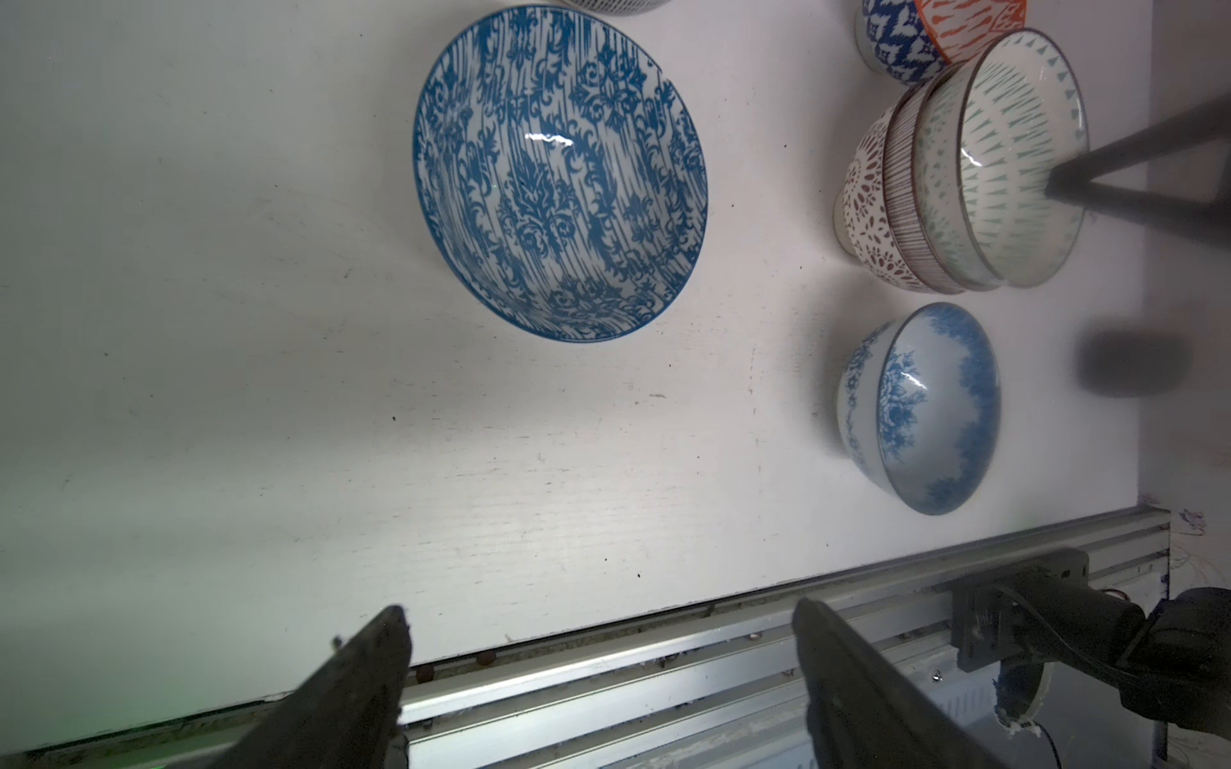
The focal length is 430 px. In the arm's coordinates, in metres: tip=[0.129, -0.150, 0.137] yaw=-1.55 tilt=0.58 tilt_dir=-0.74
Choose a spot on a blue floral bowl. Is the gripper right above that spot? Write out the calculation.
Blue floral bowl: at (558, 148)
Spot straight below the gripper: (501, 474)
Gap right in the image ≈ 0.028 m
Gap up in the image ≈ 0.146 m
Image right, in the arm's axes = (cos(yaw), sin(yaw)) = (cos(-1.55), sin(-1.55)) = (0.021, -1.000)
Image up, in the arm's axes = (-sin(yaw), cos(yaw)) = (1.000, 0.021)
Move = gap right × image right + gap up × image up = 0.028 × (0.021, -1.000) + 0.146 × (1.000, 0.021) = (0.147, -0.025) m
Target = tip + move = (0.129, -0.150) + (0.147, -0.025) = (0.276, -0.175) m
Length of the move = √(0.147² + (-0.025)²) = 0.149 m
Lined up (within 0.02 m)? 0.149 ≥ 0.02, so no
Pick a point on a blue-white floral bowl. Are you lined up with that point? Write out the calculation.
Blue-white floral bowl: at (921, 380)
Spot straight below the gripper: (501, 474)
Gap right in the image ≈ 0.285 m
Gap up in the image ≈ 0.036 m
Image right, in the arm's axes = (cos(yaw), sin(yaw)) = (cos(-1.55), sin(-1.55)) = (0.021, -1.000)
Image up, in the arm's axes = (-sin(yaw), cos(yaw)) = (1.000, 0.021)
Move = gap right × image right + gap up × image up = 0.285 × (0.021, -1.000) + 0.036 × (1.000, 0.021) = (0.042, -0.284) m
Target = tip + move = (0.129, -0.150) + (0.042, -0.284) = (0.171, -0.434) m
Length of the move = √(0.042² + (-0.284)²) = 0.287 m
Lined up (within 0.02 m)? 0.287 ≥ 0.02, so no
